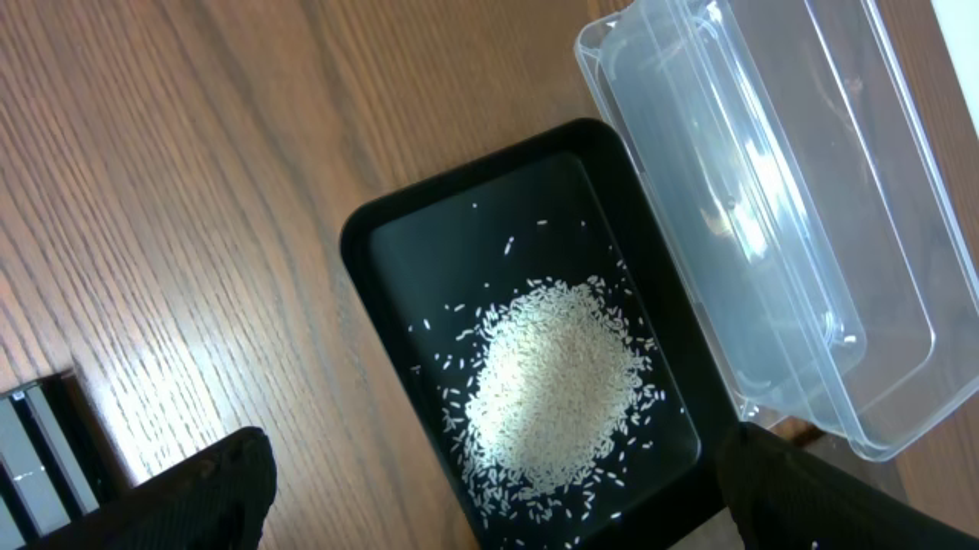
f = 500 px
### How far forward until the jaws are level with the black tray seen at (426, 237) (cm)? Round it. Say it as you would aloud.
Twenty-two centimetres.

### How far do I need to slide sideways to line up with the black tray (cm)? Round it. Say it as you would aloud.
Left: four centimetres.

